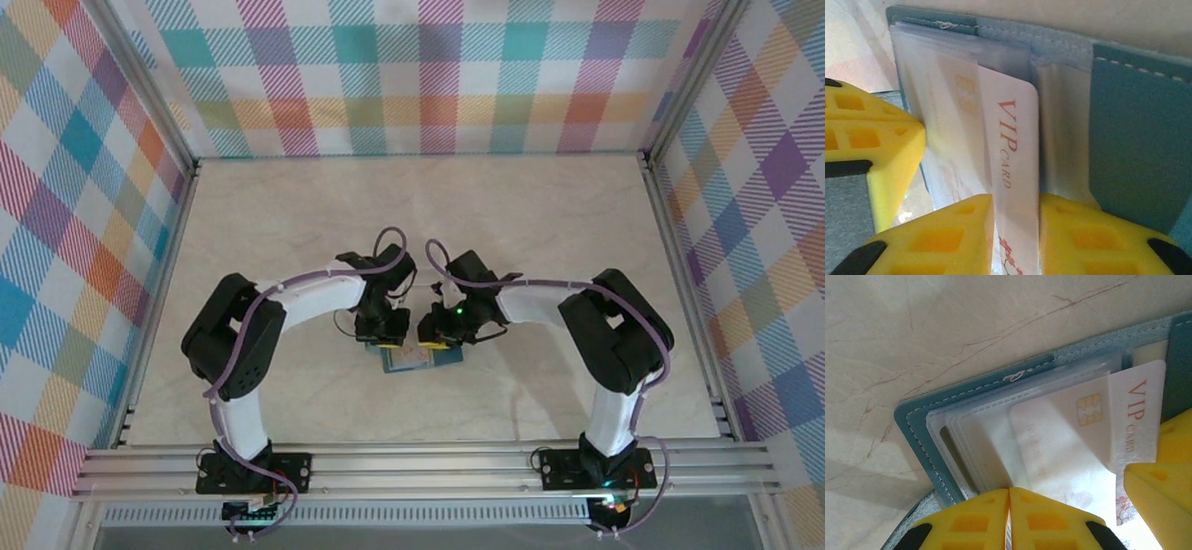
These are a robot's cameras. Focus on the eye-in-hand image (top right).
The distance separating the white VIP credit card @ (1010, 134) from the fingertips is 1.1 in.
Measured against the claw, the teal bifold card holder @ (1149, 134) lies right.
In image space, the end effector points at the teal bifold card holder @ (1149, 134) after moving up.
